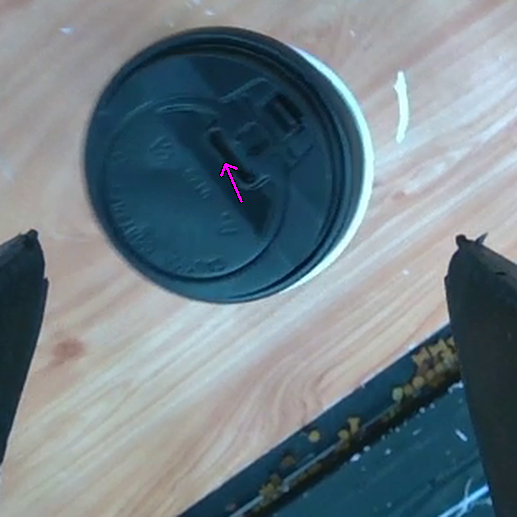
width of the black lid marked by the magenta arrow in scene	93 millimeters
